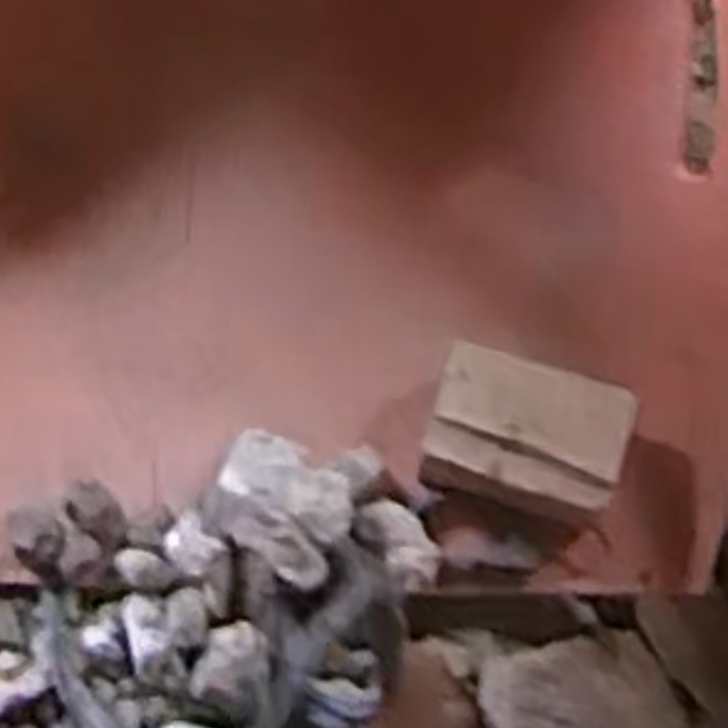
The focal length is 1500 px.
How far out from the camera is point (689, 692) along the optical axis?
0.64 metres

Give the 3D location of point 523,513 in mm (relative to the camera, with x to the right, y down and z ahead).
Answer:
(62, 58, 610)

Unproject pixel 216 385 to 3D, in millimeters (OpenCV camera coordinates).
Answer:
(-61, 8, 620)

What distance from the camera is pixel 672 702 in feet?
2.07

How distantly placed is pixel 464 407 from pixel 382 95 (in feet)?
0.57

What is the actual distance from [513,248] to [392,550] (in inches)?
5.87

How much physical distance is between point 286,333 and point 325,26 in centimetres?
15.9

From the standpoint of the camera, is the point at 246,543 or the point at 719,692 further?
the point at 719,692

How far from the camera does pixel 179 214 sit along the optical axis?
2.176 feet

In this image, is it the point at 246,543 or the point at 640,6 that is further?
the point at 640,6

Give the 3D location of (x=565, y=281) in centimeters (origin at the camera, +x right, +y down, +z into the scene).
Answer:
(8.5, -3.6, 64.4)

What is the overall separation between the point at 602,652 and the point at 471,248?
175mm

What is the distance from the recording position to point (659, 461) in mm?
611

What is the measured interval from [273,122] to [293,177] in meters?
0.03

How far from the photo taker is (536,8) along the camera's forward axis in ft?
2.23

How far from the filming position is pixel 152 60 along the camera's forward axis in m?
0.69

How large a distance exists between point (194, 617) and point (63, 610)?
49 millimetres

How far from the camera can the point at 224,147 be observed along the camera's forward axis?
67.8cm

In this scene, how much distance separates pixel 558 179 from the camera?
662 millimetres

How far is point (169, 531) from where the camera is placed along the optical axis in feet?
1.92
